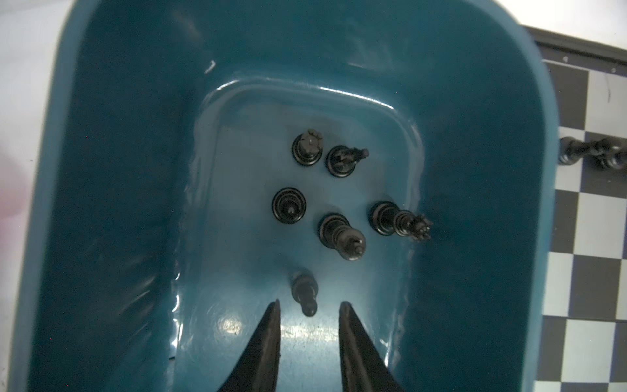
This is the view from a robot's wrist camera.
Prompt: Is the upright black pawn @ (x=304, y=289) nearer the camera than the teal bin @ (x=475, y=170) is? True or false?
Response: False

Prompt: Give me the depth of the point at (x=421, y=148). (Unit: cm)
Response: 13.4

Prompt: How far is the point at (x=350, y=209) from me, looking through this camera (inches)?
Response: 5.2

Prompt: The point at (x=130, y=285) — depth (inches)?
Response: 3.8

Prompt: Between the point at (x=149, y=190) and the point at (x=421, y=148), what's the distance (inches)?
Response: 5.8

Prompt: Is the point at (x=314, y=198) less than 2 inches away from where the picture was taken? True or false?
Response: False

